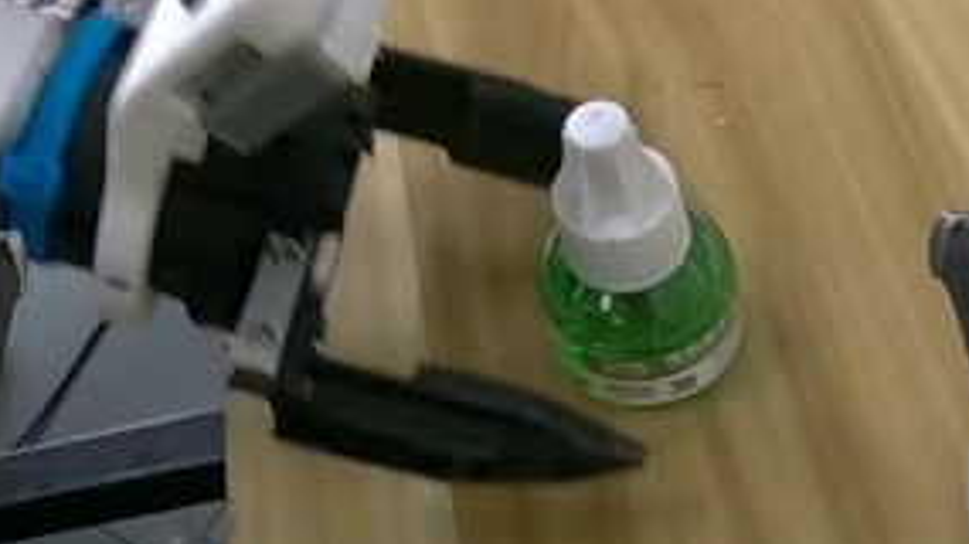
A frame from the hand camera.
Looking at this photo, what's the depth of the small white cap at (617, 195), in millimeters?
Approximately 269 mm
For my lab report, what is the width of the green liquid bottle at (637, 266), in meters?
Approximately 0.042 m
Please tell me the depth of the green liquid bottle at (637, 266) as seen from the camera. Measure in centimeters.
Approximately 27.7 cm
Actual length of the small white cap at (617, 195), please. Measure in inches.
Approximately 1.6 in
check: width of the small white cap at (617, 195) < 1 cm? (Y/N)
N
